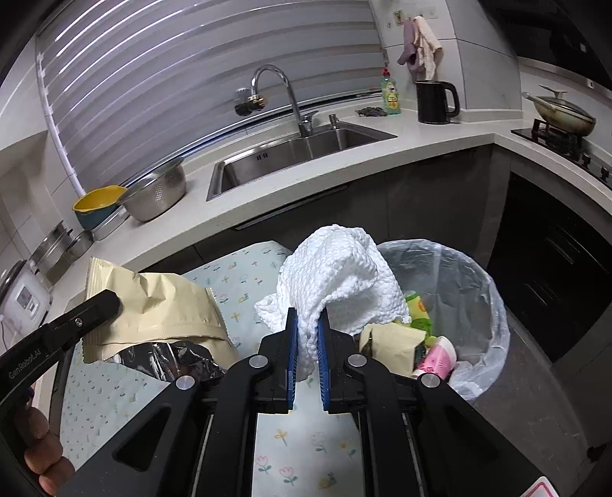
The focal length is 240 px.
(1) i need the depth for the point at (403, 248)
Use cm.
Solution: 34.7 cm, roughly.
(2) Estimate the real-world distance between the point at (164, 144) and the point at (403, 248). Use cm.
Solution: Around 103.8 cm.
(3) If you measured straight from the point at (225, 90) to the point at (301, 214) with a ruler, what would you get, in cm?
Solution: About 72.8 cm, straight-line.
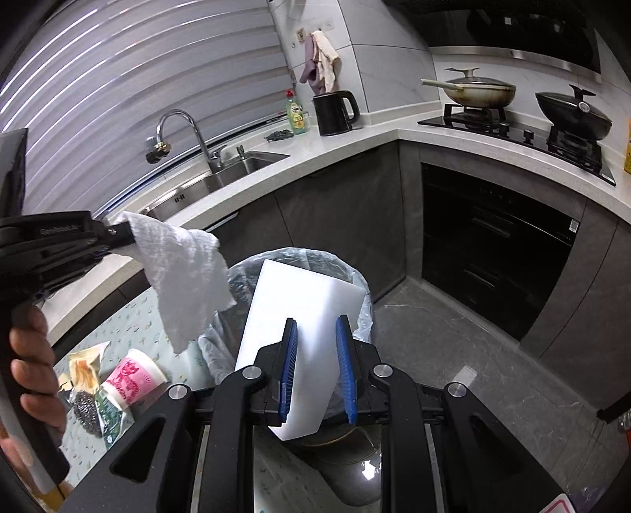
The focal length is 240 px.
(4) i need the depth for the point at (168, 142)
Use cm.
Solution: 85.5 cm, roughly.
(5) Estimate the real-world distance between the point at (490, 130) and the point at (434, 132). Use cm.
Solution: Around 22.4 cm.
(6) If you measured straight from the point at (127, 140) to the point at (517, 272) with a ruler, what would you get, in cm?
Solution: About 162.7 cm, straight-line.
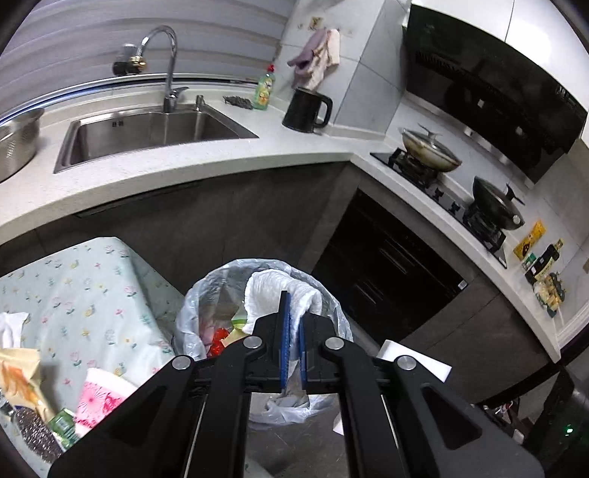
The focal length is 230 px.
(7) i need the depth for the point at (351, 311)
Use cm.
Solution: 114.8 cm, roughly.
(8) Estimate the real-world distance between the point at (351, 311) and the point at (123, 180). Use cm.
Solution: Around 113.2 cm.
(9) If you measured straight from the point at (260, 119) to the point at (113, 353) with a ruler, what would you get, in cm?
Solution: About 85.2 cm, straight-line.
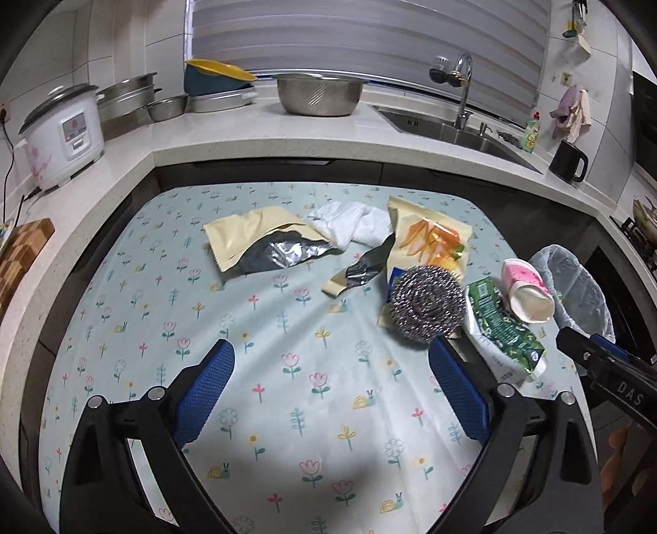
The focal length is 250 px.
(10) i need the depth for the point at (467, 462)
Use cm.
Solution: 14.3 cm, roughly.
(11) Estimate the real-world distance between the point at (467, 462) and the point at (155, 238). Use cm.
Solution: Around 47.0 cm.
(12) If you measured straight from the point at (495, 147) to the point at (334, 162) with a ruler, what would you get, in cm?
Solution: About 79.0 cm, straight-line.
